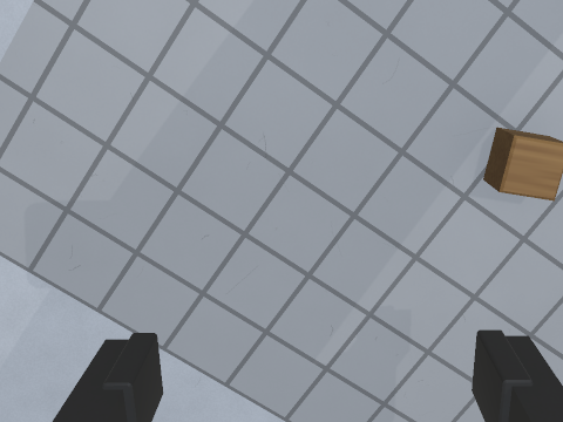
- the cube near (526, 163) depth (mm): 195
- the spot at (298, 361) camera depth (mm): 242
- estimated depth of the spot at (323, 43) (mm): 205
